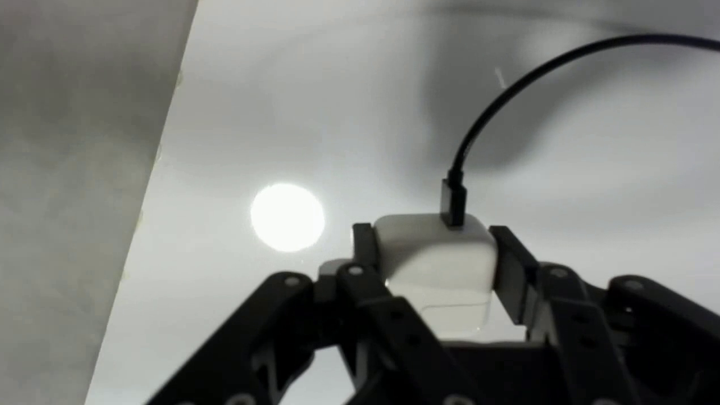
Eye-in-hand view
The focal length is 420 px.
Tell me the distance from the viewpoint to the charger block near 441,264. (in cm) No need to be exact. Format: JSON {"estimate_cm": 16}
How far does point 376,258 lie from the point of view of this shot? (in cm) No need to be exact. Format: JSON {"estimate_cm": 14}
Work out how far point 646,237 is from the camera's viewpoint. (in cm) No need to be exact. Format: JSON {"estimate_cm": 24}
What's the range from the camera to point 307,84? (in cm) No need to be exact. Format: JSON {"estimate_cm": 23}
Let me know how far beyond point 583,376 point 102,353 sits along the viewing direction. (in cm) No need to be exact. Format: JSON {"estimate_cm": 26}
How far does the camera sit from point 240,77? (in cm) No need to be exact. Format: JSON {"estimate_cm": 23}
